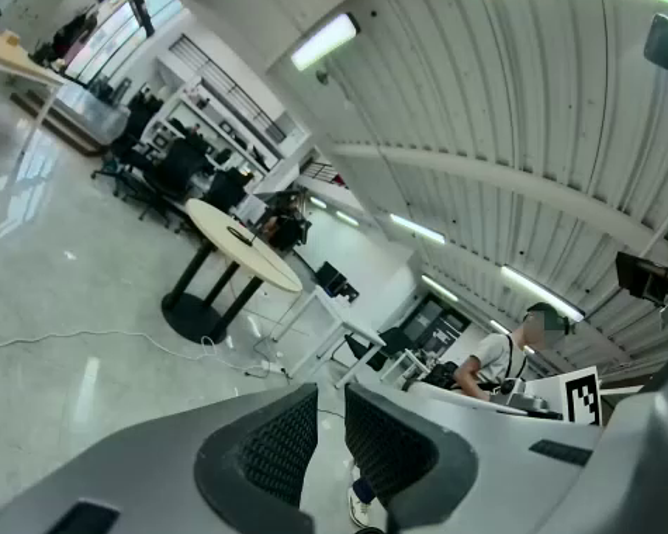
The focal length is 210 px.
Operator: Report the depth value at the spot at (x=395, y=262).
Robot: 5.612 m
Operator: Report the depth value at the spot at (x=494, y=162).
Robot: 1.752 m
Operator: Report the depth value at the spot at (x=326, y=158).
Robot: 4.125 m
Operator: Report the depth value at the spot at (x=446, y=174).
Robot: 2.497 m
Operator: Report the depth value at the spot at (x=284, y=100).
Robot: 3.190 m
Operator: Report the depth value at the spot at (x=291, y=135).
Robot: 9.150 m
